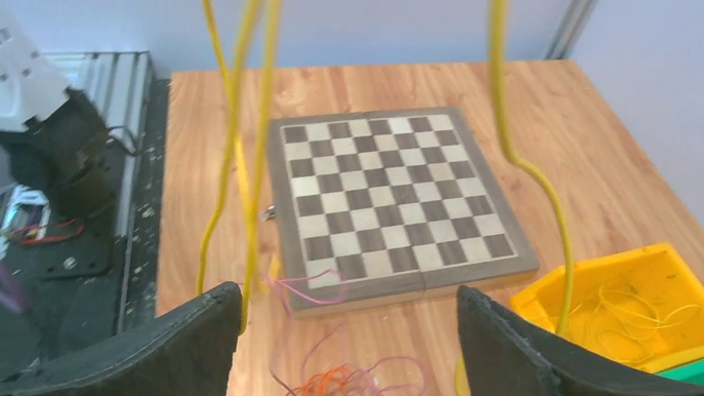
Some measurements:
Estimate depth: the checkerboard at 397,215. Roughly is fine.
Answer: Around 53cm.
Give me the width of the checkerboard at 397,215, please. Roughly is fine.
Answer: Around 29cm.
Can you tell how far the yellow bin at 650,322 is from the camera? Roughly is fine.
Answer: Around 50cm.
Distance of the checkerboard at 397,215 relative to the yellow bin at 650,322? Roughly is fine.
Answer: Around 32cm.
